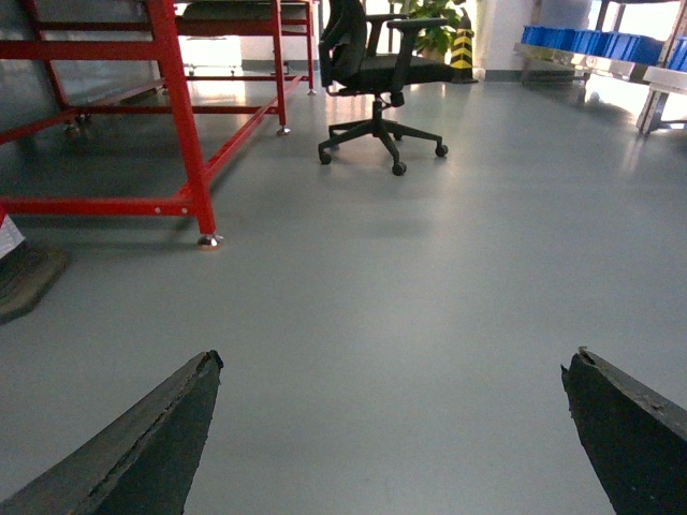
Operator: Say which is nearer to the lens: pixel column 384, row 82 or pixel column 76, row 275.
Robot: Pixel column 76, row 275.
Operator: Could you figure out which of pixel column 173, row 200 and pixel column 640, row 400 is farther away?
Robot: Pixel column 173, row 200.
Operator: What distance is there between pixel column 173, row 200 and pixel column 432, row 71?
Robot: 1.21 metres.
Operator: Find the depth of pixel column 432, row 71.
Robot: 1.83 metres.
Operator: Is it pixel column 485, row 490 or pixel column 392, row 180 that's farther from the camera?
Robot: Pixel column 392, row 180.
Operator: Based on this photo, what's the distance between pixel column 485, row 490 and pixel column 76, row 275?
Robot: 1.17 metres.
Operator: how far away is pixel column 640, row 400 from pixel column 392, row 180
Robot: 1.81 metres.
